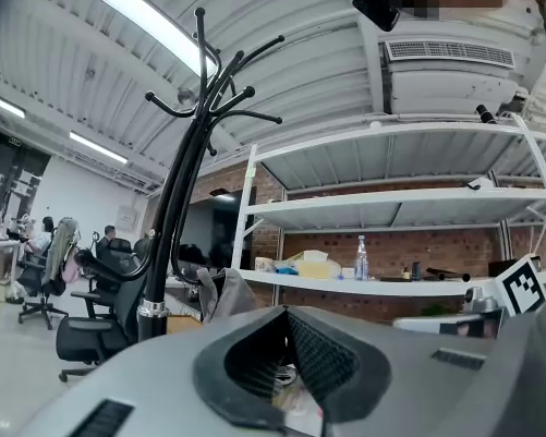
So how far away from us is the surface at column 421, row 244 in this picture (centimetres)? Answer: 97.2 cm
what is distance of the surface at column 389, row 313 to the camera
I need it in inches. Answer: 37.5 in
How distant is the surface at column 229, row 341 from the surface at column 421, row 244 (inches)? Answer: 57.9 in
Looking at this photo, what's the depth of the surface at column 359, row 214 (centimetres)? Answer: 92.4 cm
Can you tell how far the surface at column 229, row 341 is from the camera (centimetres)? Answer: 6.3 cm
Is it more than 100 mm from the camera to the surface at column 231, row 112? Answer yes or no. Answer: yes
